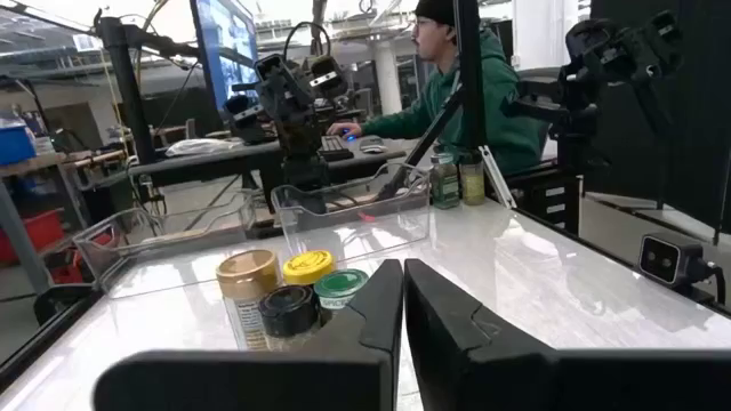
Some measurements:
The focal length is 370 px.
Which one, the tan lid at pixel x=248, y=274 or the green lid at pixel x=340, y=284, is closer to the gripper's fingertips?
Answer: the green lid
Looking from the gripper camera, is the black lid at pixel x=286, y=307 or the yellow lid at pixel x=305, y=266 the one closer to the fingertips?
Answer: the black lid
